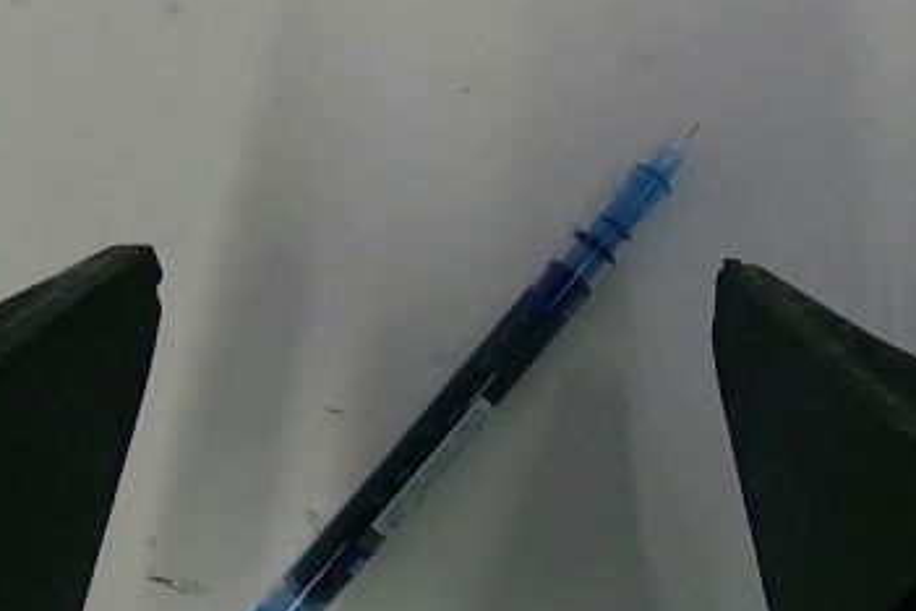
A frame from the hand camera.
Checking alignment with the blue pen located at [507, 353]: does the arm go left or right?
right
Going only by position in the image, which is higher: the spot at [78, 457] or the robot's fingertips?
the robot's fingertips
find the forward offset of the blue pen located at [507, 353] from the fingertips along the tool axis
1.1 cm
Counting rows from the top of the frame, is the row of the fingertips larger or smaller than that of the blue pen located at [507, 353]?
smaller
